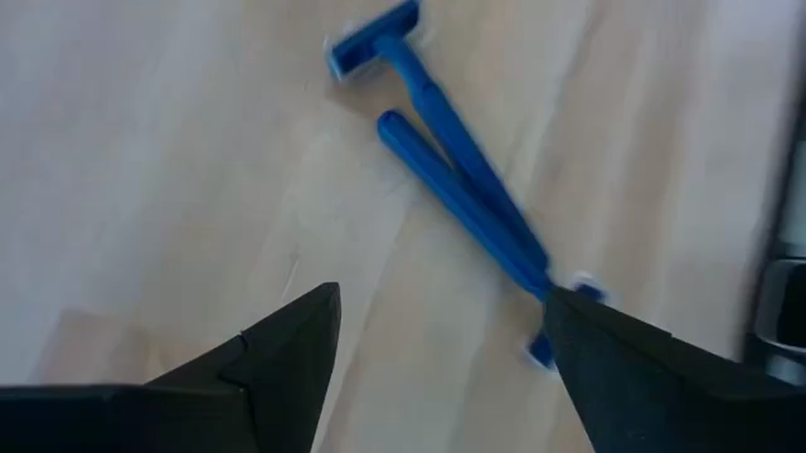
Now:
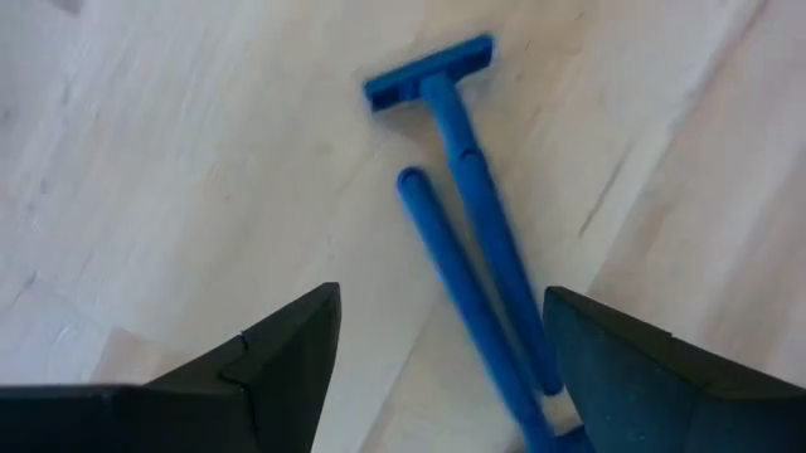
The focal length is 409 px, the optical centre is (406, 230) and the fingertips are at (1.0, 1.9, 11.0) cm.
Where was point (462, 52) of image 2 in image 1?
[401, 12]
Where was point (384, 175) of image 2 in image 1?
[341, 140]
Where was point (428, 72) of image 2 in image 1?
[379, 31]
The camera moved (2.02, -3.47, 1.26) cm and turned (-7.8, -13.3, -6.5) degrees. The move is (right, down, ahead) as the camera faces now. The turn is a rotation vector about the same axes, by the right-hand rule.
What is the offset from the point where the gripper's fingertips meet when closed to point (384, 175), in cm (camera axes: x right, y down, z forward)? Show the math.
Match in image 1: (341, 140)
Lens distortion: small
Without the rotation = (341, 140) rotated by (7.8, 13.3, 6.5) degrees = (450, 79)
Shift in y = 79 − 175 = -96 px
Pixels from centre = 79 − 230 = -151 px
Depth = (focal length × move down − pixels from centre × move ahead) ÷ shift = (409 × (-3.47) − (-151) × 1.26) ÷ (-96) = (-1419.23 − (-190.26)) ÷ (-96) = -1228.97 ÷ (-96) = 12.8 cm
Right of the camera = (x − centre x) × depth ÷ focal length = (384 − 406) × 12.8 ÷ 409 = -0.7 cm
Down from the camera = (y − centre y) × depth ÷ focal length = (175 − 230) × 12.8 ÷ 409 = -1.7 cm
From the fingertips = (right, down, depth) − fingertips = (-0.7, -1.7, 12.8) − (1.0, 1.9, 11.0) = (-1.7, -3.6, 1.8) cm
Between the fingers? no
